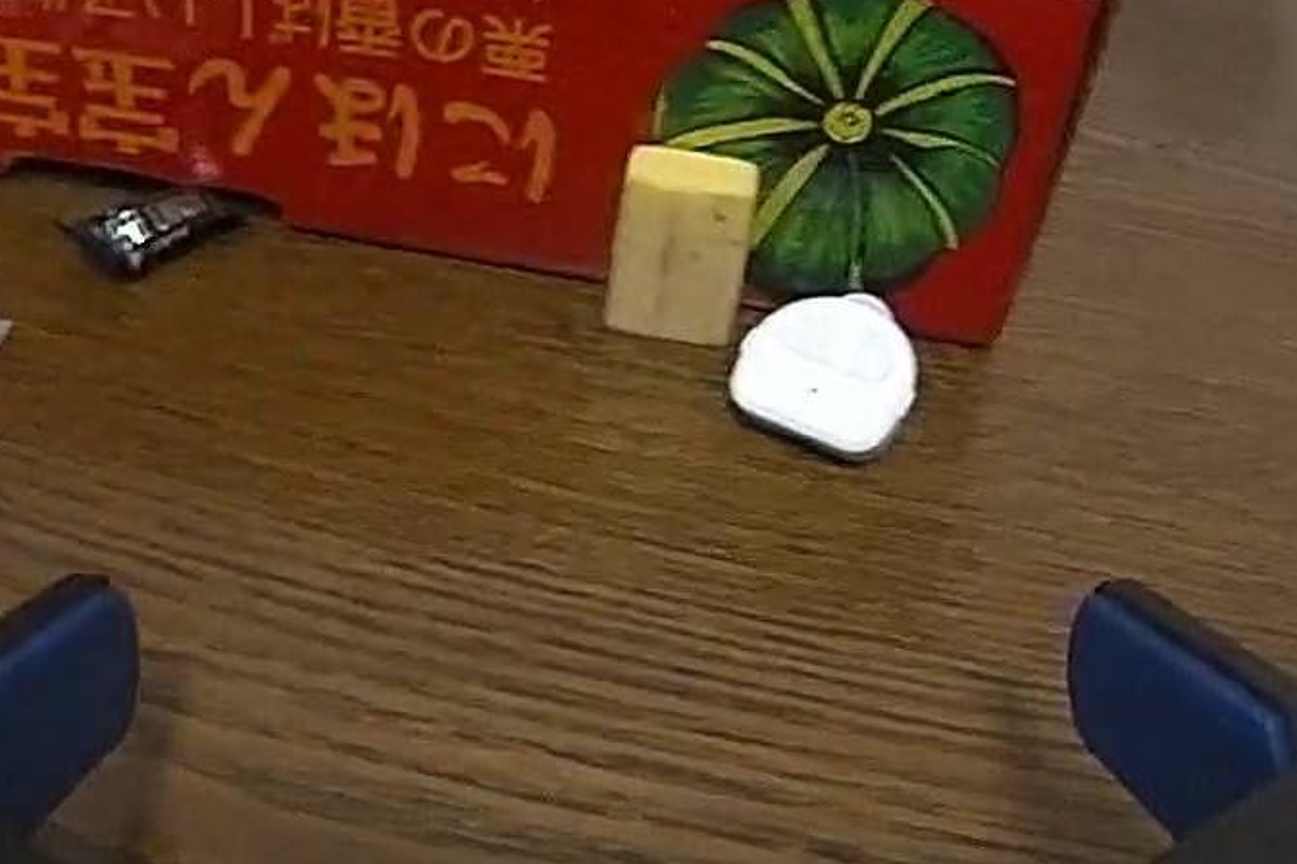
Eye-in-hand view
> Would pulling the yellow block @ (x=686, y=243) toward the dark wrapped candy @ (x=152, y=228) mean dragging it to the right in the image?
no
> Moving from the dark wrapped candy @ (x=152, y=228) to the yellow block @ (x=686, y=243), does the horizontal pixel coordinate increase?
yes
